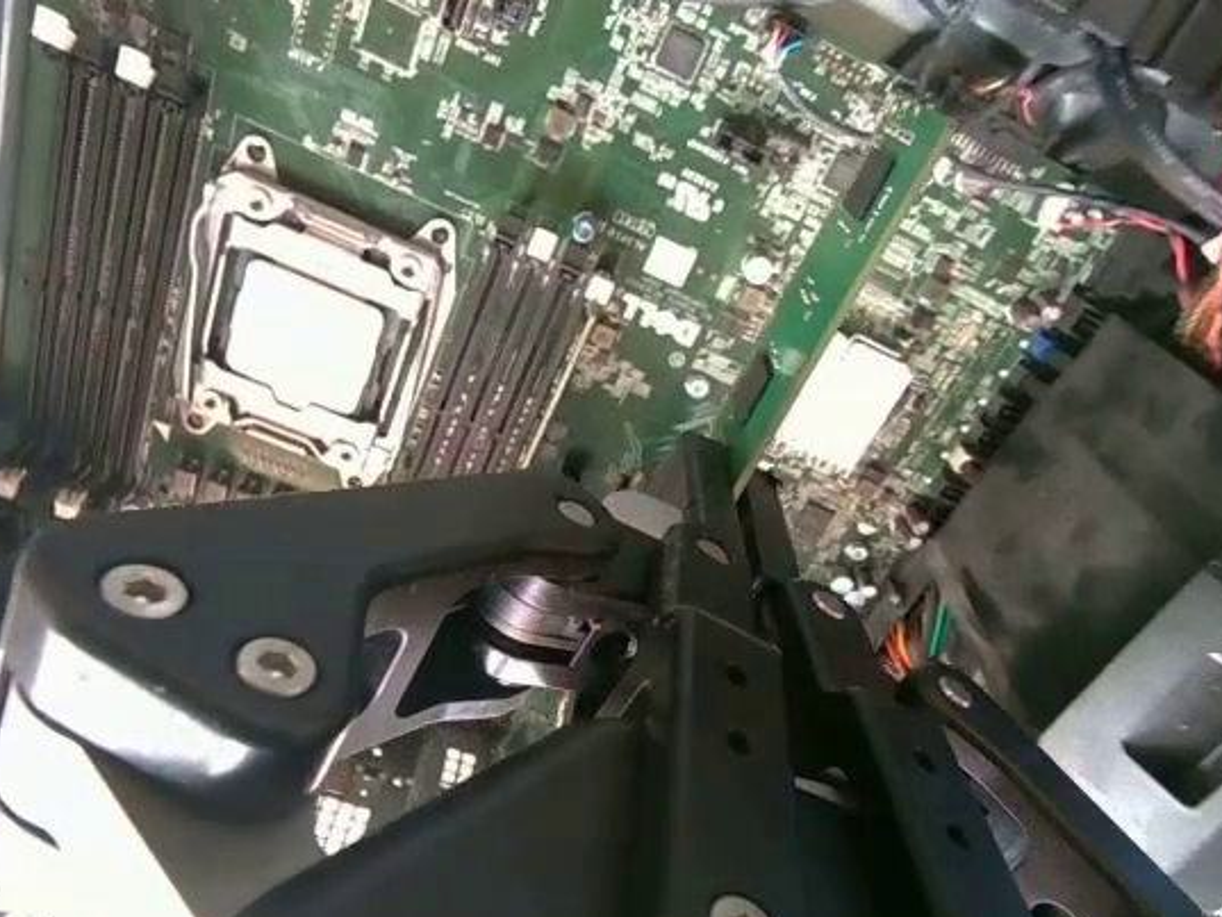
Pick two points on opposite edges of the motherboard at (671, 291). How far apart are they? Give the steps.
Actual size: about 32.1 cm
Edges: (17, 221), (1044, 332)
Apparent size = sqrt((1044 - 17)^2 + (332 - 221)^2) = 1033 px
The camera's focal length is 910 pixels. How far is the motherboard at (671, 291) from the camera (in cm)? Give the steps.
Depth = focal length * actual size / apparent size = 910 * 32.1 / 1033 = 28.3 cm
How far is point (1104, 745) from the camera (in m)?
0.215
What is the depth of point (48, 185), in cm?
26.2
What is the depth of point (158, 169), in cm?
26.1
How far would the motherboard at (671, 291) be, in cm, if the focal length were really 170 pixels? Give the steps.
Depth = focal length * actual size / apparent size = 170 * 32.1 / 1033 = 5.3 cm
